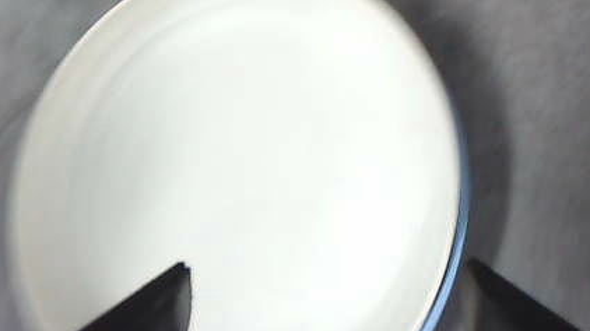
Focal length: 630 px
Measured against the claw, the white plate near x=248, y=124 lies left.
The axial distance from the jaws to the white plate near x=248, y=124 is 165 mm.
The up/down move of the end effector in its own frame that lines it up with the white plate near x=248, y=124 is 29 mm down.
